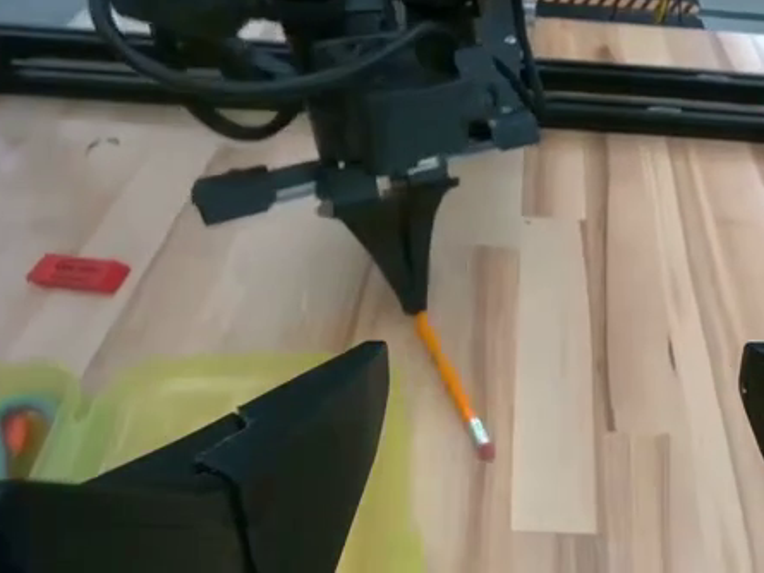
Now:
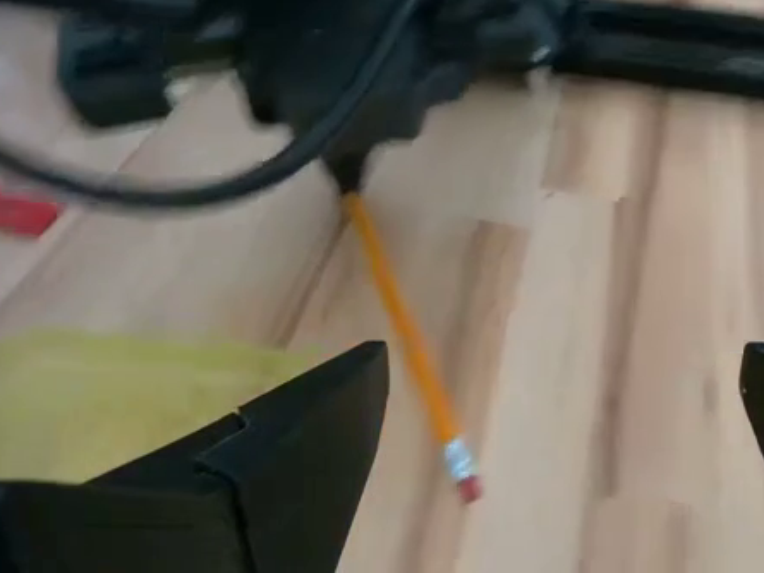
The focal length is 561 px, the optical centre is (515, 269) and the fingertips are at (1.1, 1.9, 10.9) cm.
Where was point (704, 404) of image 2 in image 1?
[670, 361]
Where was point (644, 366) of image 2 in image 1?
[621, 338]
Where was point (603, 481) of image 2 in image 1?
[605, 420]
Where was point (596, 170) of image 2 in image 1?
[561, 199]
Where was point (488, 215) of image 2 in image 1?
[484, 241]
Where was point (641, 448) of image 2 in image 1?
[628, 396]
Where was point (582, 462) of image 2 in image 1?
[587, 410]
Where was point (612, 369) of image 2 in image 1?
[597, 342]
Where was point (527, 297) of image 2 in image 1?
[526, 299]
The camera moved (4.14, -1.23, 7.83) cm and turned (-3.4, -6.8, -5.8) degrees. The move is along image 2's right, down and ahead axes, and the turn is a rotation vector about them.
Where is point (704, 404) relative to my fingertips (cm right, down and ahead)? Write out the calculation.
Match in image 1: (670, 361)
Lens distortion: small
Corrected for the turn = (670, 361) rotated by (3.4, 6.8, 5.8) degrees = (734, 349)
Shift in y = 349 - 404 = -55 px
Pixels from centre = 349 - 269 = 80 px
Depth = (focal length · move down - pixels from centre · move ahead) / shift = (561 · (-1.23) - 80 · 7.83) / (-55) = (-690.03 - 626.4) / (-55) = -1316.43 / (-55) = 23.9 cm
Right of the camera = (x - centre x) · depth / focal length = (704 - 515) · 23.9 / 561 = 8.1 cm
Down from the camera = (y - centre y) · depth / focal length = (404 - 269) · 23.9 / 561 = 5.8 cm
From the fingertips = (right, down, depth) - fingertips = (8.1, 5.8, 23.9) - (1.1, 1.9, 10.9) = (7.0, 3.9, 13.0) cm
Is that point where the fingertips would close? no
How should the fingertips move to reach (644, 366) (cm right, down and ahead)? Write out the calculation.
Match in image 1: (621, 338)
Lens distortion: small
Corrected for the turn = (621, 338) rotated by (3.4, 6.8, 5.8) degrees = (685, 320)
Shift in y = 320 - 366 = -46 px
Pixels from centre = 320 - 269 = 51 px
Depth = (focal length · move down - pixels from centre · move ahead) / shift = (561 · (-1.23) - 51 · 7.83) / (-46) = (-690.03 - 399.33) / (-46) = -1089.36 / (-46) = 23.7 cm
Right of the camera = (x - centre x) · depth / focal length = (644 - 515) · 23.7 / 561 = 5.4 cm
Down from the camera = (y - centre y) · depth / focal length = (366 - 269) · 23.7 / 561 = 4.1 cm
From the fingertips = (right, down, depth) - fingertips = (5.4, 4.1, 23.7) - (1.1, 1.9, 10.9) = (4.3, 2.2, 12.8) cm
Is that point where the fingertips would close? no
